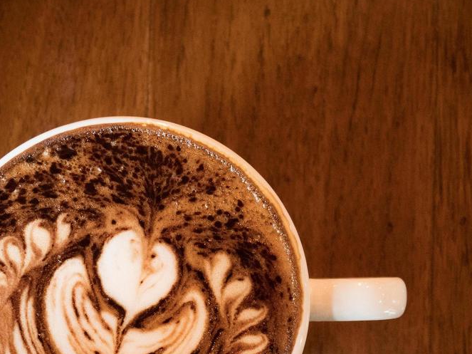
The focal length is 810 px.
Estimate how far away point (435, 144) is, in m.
0.26
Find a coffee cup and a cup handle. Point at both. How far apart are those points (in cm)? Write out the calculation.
Coffee cup: at (311, 310), depth ≈ 21.2 cm
Cup handle: at (357, 299), depth ≈ 21.1 cm
Difference in the image plane ≈ 1.2 cm
Depth difference = 21.2 - 21.1 = 0.1 cm
Total distance = √(difference in the image plane² + depth difference²) = √(1.2² + 0.1²) = 1.2 cm
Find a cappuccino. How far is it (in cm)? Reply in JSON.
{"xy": [119, 299], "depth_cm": 21.3}
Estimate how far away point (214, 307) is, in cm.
21.3
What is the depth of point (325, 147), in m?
0.26
